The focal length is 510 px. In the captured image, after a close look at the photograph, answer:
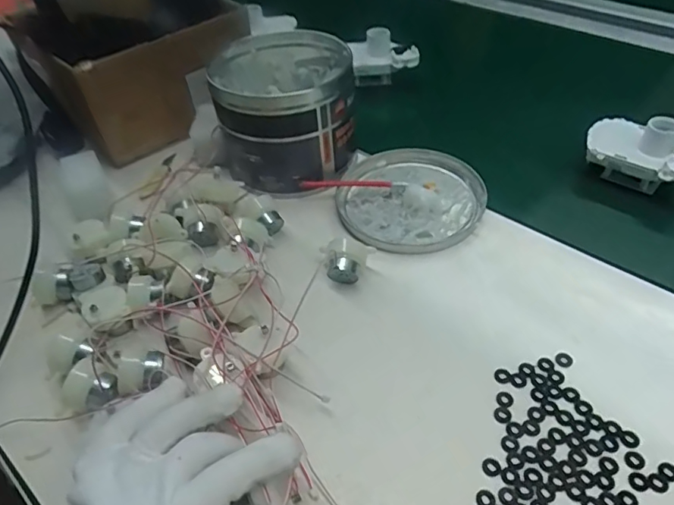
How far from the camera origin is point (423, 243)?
429 mm

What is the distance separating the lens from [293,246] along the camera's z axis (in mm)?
430

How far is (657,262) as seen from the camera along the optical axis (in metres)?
0.405

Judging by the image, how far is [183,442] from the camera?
0.879ft

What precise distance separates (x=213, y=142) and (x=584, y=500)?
0.405 meters

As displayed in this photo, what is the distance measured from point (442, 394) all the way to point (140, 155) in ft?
1.306

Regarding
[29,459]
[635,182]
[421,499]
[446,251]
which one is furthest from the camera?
[635,182]

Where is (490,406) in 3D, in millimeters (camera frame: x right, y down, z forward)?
(97, 97, 321)

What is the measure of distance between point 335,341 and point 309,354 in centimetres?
2.2

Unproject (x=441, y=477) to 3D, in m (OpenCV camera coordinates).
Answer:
(0.061, 0.130, 0.292)

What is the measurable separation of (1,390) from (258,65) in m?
0.357

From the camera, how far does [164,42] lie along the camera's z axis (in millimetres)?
504

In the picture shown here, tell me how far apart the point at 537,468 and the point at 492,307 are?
121mm

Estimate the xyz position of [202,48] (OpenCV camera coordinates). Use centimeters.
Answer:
(-13.9, -21.1, 54.3)

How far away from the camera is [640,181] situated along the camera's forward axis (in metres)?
0.462

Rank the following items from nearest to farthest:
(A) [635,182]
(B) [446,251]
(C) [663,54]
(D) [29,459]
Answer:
(D) [29,459]
(B) [446,251]
(A) [635,182]
(C) [663,54]

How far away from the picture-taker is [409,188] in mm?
462

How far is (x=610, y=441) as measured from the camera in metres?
0.298

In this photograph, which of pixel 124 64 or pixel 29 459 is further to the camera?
pixel 124 64

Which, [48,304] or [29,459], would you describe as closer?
[29,459]

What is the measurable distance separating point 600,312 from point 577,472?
12.4cm

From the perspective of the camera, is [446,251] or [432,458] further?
[446,251]

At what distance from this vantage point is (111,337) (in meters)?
0.373
